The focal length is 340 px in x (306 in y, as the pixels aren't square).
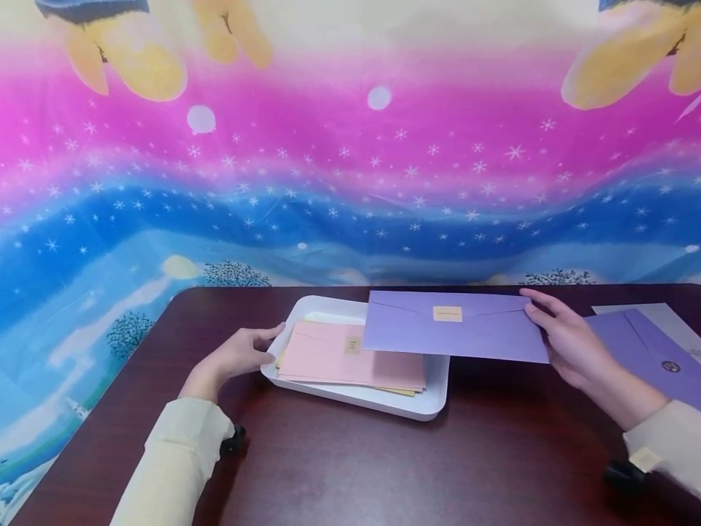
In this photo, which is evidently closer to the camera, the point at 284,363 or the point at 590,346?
the point at 590,346

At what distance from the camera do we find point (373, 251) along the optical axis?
0.581m

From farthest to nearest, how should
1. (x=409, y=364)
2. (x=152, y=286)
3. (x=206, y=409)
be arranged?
(x=152, y=286), (x=409, y=364), (x=206, y=409)

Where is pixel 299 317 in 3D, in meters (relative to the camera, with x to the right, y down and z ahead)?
(-0.091, 0.107, 0.598)

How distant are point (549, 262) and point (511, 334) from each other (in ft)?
0.812

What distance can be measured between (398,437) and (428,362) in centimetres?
12.5

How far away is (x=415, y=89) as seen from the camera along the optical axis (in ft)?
1.291

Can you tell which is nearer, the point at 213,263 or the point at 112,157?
the point at 112,157

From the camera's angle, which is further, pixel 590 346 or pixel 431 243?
pixel 431 243

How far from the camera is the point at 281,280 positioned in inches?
27.30

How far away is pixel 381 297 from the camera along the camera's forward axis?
50.8cm

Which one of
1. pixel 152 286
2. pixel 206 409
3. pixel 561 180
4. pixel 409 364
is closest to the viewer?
pixel 206 409

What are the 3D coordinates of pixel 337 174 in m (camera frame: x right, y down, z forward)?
(-0.019, -0.137, 0.475)

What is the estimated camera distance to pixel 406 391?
0.492 meters

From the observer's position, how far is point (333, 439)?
0.452 meters

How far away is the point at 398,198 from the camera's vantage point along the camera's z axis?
483 mm

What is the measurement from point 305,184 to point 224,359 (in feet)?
0.999

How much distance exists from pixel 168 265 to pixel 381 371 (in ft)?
1.580

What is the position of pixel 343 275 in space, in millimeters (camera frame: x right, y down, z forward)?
(-13, 27, 667)

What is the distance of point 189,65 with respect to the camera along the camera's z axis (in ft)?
1.399

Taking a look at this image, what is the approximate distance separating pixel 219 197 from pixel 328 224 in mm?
178

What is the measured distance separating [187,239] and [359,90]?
437 millimetres

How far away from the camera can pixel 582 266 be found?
614 millimetres
